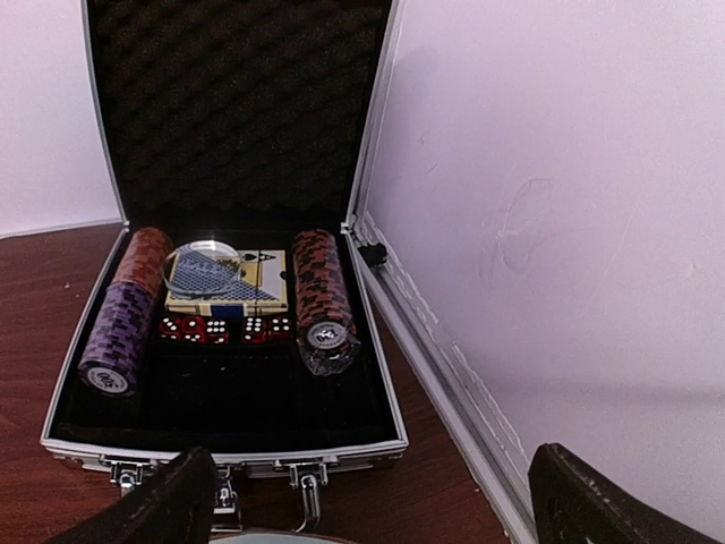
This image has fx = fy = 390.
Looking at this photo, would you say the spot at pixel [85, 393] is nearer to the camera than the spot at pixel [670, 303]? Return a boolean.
False

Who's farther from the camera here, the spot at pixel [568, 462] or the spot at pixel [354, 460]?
The spot at pixel [354, 460].

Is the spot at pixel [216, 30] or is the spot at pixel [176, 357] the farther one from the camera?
The spot at pixel [176, 357].

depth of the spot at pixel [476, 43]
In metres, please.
0.26m.

